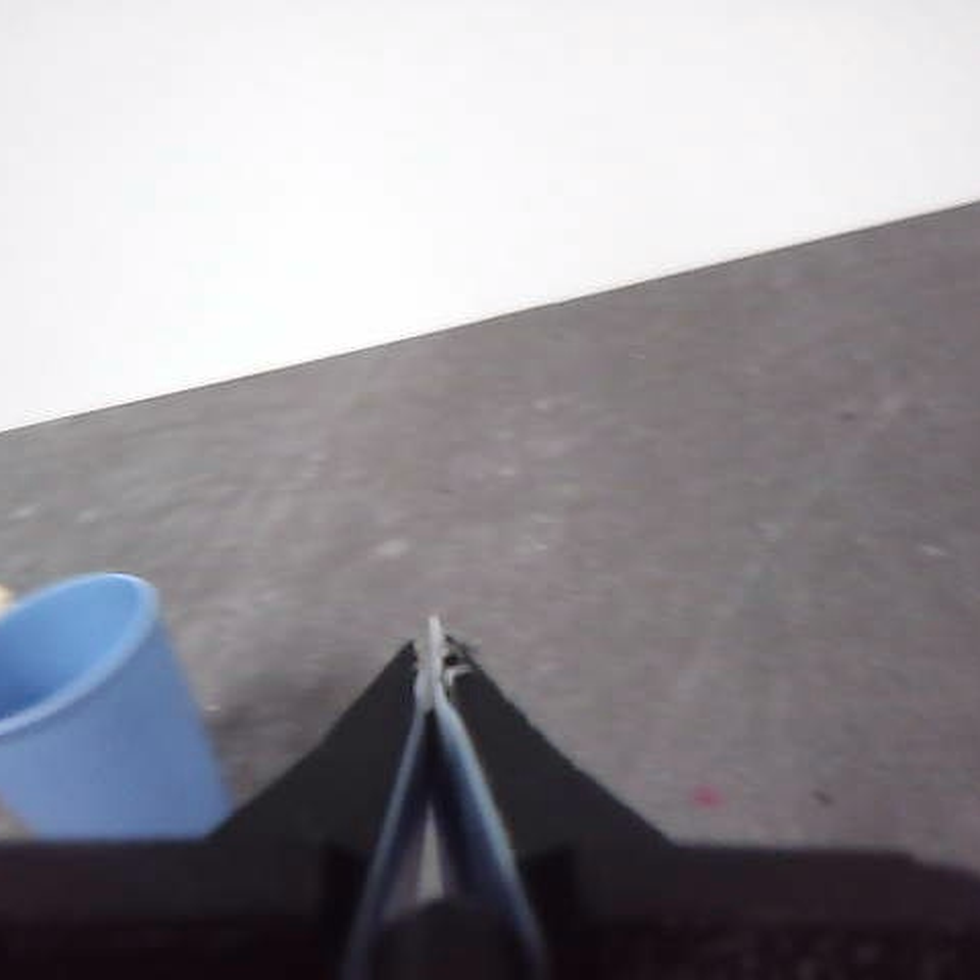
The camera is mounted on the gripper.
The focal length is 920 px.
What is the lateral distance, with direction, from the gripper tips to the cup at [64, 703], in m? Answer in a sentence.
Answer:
The left/right gap between the gripper fingers and the cup at [64, 703] measures 0.117 m to the left.
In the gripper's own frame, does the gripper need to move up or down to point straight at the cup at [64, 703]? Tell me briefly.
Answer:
Go down.
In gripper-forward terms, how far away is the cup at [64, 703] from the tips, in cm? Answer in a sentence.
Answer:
Moving straight along its axis, the tool tip reaches the level of the cup at [64, 703] after 13.5 cm.
